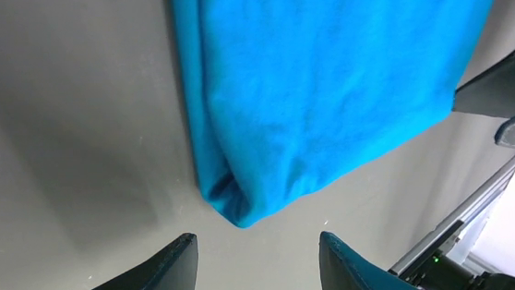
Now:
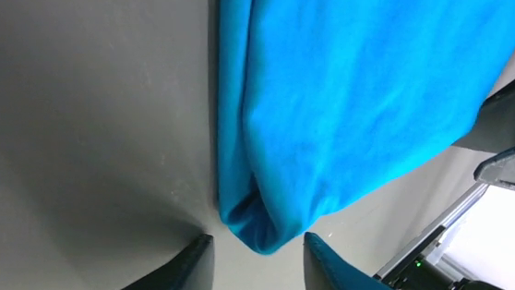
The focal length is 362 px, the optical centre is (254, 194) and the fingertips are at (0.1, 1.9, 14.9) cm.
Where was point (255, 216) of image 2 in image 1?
[234, 194]
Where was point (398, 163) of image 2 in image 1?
[372, 142]
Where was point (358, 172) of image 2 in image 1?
[332, 151]
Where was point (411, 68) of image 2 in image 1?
[368, 52]
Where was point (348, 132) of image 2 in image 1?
[316, 114]
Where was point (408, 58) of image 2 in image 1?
[363, 43]
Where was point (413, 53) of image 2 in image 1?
[367, 38]
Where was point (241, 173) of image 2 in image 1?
[213, 151]
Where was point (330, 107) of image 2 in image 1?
[294, 91]
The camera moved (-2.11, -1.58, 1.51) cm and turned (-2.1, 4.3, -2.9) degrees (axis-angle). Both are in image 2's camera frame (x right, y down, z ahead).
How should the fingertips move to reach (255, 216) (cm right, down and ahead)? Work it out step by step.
Same point in image 1: (234, 194)
Lens distortion: small
Without the rotation = (234, 194) rotated by (2.1, -4.3, 2.9) degrees = (207, 179)
Disparity in x = 207 − 255 = -48 px
Pixels from centre = 207 − 254 = -47 px
Depth = (focal length × move right − pixels from centre × move ahead) ÷ disparity = (362 × (-2.11) − (-47) × 1.51) ÷ (-48) = (-763.82 − (-70.97)) ÷ (-48) = -692.85 ÷ (-48) = 14.4 cm
Right of the camera = (x − centre x) × depth ÷ focal length = (255 − 254) × 14.4 ÷ 362 = 0.0 cm
Down from the camera = (y − centre y) × depth ÷ focal length = (216 − 194) × 14.4 ÷ 362 = 0.9 cm
From the fingertips = (right, down, depth) − fingertips = (0.0, 0.9, 14.4) − (0.1, 1.9, 14.9) = (-0.1, -1.0, -0.5) cm
Between the fingers? maybe
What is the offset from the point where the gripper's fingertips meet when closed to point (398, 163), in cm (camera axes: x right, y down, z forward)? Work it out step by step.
Same point in image 1: (372, 142)
Lens distortion: small
Without the rotation = (372, 142) rotated by (2.1, -4.3, 2.9) degrees = (346, 135)
Disparity in x = 346 − 398 = -52 px
Pixels from centre = 346 − 254 = 92 px
Depth = (focal length × move right − pixels from centre × move ahead) ÷ disparity = (362 × (-2.11) − 92 × 1.51) ÷ (-52) = (-763.82 − 138.92) ÷ (-52) = -902.74 ÷ (-52) = 17.4 cm
Right of the camera = (x − centre x) × depth ÷ focal length = (398 − 254) × 17.4 ÷ 362 = 6.9 cm
Down from the camera = (y − centre y) × depth ÷ focal length = (163 − 194) × 17.4 ÷ 362 = -1.5 cm
From the fingertips = (right, down, depth) − fingertips = (6.9, -1.5, 17.4) − (0.1, 1.9, 14.9) = (6.8, -3.4, 2.5) cm
Between the fingers? no
